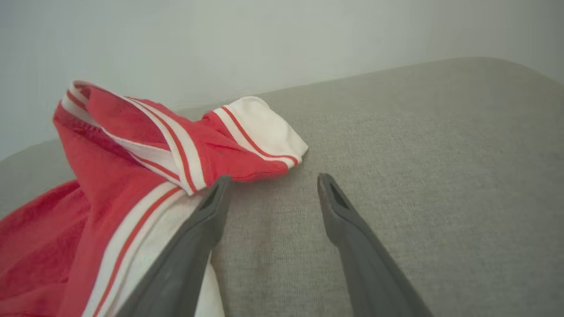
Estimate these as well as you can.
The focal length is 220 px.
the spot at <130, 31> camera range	0.453 meters
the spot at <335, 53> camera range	0.471 meters
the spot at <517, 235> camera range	0.127 meters
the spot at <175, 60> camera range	0.490 meters
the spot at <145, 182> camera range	0.152 meters
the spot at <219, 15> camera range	0.432 meters
